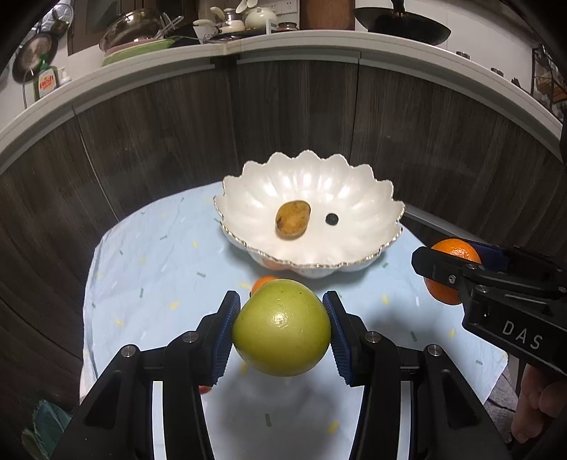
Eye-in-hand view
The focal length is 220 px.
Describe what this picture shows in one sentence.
A black gripper holds a round yellow-green fruit above a table with a light blue covering, where a white bowl with a wavy rim holds a brown, potato-like item, and kitchenware sits on a curved counter behind.
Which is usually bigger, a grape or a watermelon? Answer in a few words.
A watermelon
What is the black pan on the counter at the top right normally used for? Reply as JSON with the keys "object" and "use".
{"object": "black pan", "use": "cooking food on a stove"}
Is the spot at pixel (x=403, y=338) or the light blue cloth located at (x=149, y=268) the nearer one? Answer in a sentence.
Of the spot at pixel (x=403, y=338) and the light blue cloth located at (x=149, y=268), the camera is closer to the spot at pixel (x=403, y=338).
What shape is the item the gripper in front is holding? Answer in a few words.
Round, like a ball
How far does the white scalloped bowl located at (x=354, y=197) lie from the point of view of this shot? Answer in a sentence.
The camera sees the white scalloped bowl located at (x=354, y=197) at a depth of 37.9 cm.
